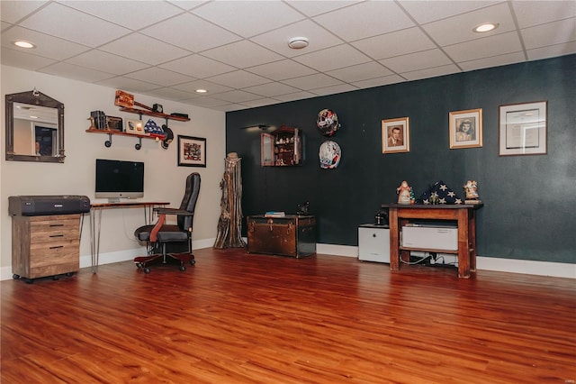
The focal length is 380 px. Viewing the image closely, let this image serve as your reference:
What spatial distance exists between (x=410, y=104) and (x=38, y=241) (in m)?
5.12

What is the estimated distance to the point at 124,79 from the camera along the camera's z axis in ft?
17.2

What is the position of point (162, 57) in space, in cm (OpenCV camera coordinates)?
(-144, -154, 436)

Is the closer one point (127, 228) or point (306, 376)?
point (306, 376)

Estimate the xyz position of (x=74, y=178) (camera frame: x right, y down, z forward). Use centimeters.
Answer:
(-295, -18, 525)

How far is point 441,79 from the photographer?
17.1 ft

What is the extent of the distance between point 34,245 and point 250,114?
4163 millimetres

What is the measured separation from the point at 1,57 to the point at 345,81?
13.9 ft

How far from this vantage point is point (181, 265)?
16.1ft

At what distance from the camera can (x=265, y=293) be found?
3.82 metres

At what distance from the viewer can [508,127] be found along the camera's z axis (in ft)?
15.6

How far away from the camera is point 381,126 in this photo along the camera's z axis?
575cm

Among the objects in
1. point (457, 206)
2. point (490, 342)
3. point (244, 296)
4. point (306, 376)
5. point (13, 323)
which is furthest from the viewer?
point (457, 206)

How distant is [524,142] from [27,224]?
19.5ft

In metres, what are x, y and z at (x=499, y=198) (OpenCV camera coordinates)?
(2.68, 0.09, 4.82)

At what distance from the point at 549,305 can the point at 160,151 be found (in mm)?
5630

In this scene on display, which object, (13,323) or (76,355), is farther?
(13,323)

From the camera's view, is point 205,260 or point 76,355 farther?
point 205,260

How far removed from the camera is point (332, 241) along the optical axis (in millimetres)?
6207

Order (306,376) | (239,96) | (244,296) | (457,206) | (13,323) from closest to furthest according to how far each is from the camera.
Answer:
(306,376) < (13,323) < (244,296) < (457,206) < (239,96)

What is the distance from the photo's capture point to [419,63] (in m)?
4.68

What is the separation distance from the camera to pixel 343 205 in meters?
6.11

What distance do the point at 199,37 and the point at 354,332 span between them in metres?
3.06
